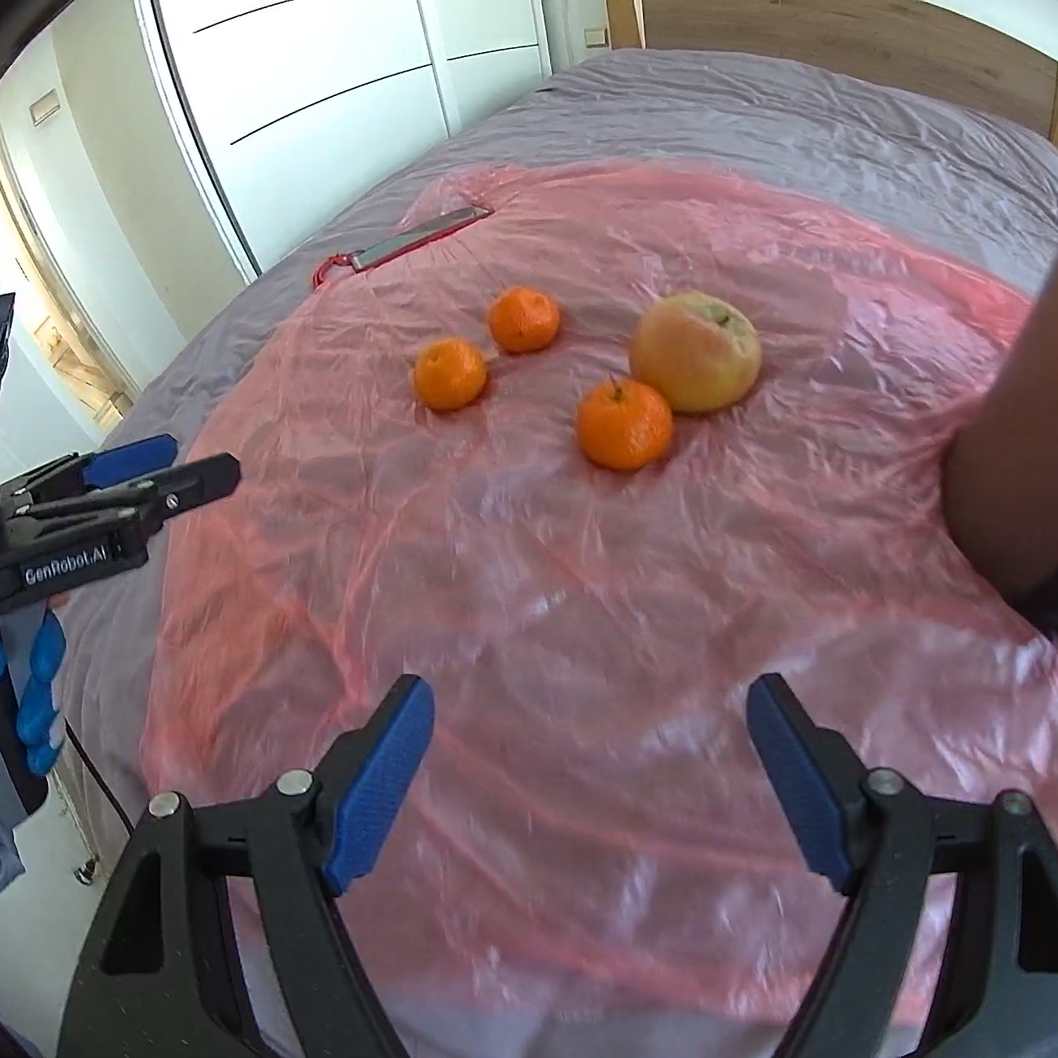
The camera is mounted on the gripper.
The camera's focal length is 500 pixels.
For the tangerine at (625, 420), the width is 1.9 in.
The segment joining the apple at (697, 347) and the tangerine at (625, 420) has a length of 2.2 in.
